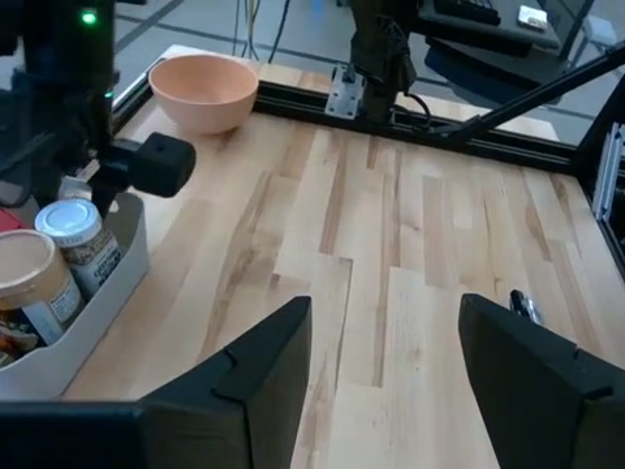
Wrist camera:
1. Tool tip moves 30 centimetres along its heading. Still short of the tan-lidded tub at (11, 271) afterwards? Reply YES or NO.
NO
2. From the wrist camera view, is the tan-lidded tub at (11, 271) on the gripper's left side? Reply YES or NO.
YES
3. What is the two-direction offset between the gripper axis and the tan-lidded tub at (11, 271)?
24.8 centimetres left / 6.6 centimetres down
